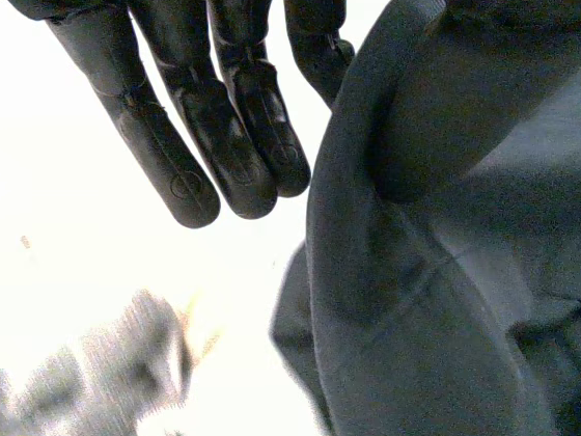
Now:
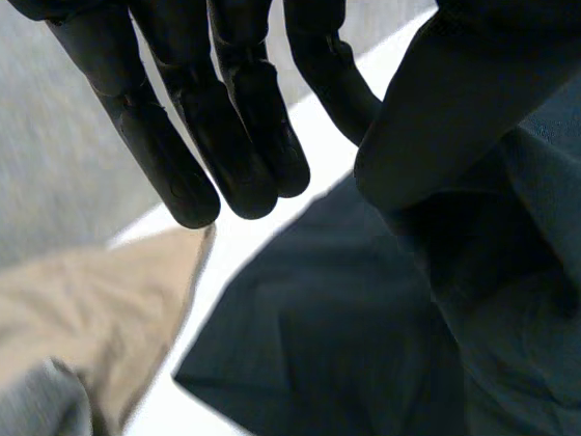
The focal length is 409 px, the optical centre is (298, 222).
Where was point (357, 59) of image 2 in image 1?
hidden
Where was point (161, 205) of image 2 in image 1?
hidden
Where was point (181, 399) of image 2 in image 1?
[261, 343]
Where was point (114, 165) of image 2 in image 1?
hidden
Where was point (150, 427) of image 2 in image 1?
[230, 365]
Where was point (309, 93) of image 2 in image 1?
hidden
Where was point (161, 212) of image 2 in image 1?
hidden
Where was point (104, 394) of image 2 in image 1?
[188, 329]
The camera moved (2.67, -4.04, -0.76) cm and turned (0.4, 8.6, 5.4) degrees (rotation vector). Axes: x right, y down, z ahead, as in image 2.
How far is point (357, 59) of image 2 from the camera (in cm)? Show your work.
In image 1: hidden, so can't triangulate
Estimated depth ≈ 84.2 cm
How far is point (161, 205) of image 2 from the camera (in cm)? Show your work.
In image 1: hidden, so can't triangulate
Estimated depth ≈ 69.7 cm
